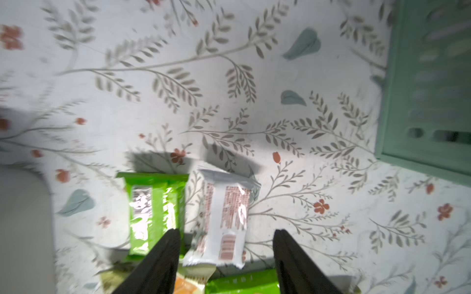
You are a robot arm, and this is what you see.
From the camera, which is not to the left of the other, the green packet located at (152,211) or the white packet located at (223,211)?

the white packet

Suppose the green packet located at (152,211) got nudged directly toward the white packet located at (223,211). Would it move to the right or left in the image?

right

